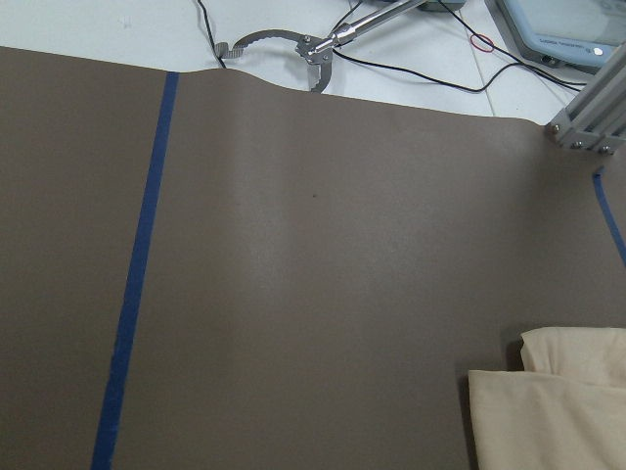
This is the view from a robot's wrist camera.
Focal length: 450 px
estimated depth of the spot at pixel (4, 136) (centimeters): 32.0
the spot at pixel (549, 159) or the spot at pixel (529, 270) in front: spot at pixel (529, 270)
the spot at pixel (137, 441) distance from viewpoint (centimeters): 24.4
depth reading for the spot at pixel (482, 178) (centimeters): 40.6
the spot at pixel (322, 238) distance from viewpoint (centimeters): 33.6
the spot at pixel (34, 199) observed depth (centimeters): 30.2
dist the spot at pixel (137, 441) to the spot at pixel (4, 136) (centimeters): 23.2
the spot at pixel (482, 178) distance from the spot at pixel (322, 238) (centimeters): 16.9
